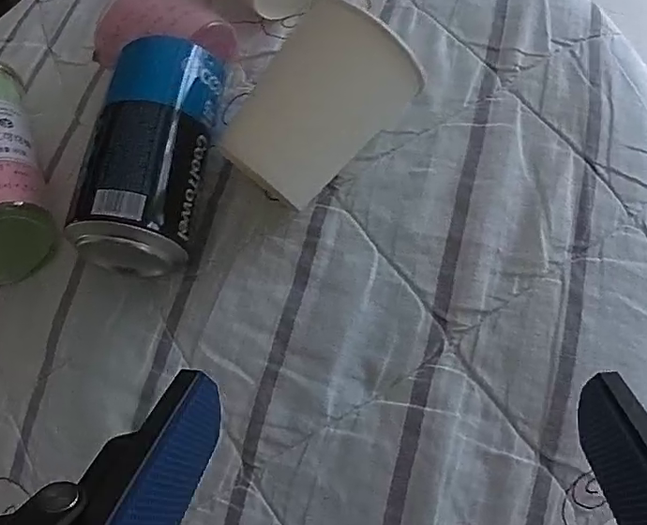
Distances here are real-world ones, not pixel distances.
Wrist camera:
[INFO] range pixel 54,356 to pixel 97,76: 19 centimetres
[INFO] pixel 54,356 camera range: 29 centimetres
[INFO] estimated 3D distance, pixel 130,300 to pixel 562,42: 28 centimetres
